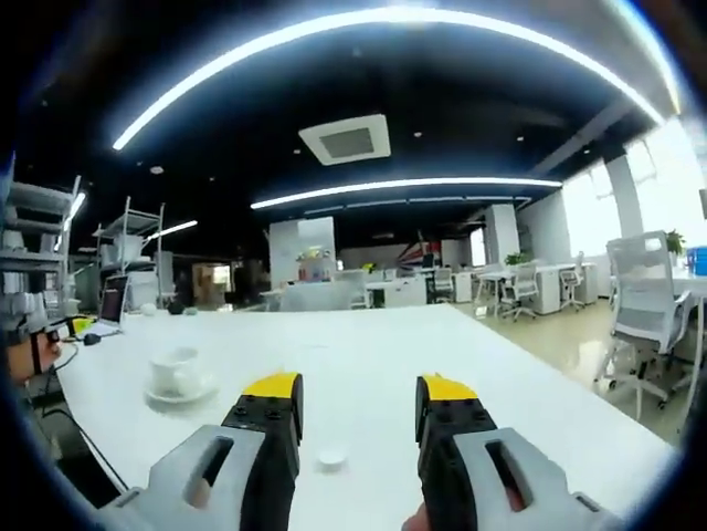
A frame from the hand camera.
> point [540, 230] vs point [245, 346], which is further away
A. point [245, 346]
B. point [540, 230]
B.
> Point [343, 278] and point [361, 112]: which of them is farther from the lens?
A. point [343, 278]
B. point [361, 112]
A.
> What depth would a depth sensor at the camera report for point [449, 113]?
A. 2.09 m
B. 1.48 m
A.
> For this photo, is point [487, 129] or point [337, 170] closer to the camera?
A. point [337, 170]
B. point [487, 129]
B.
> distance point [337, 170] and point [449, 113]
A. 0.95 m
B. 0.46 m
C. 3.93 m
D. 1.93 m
D.
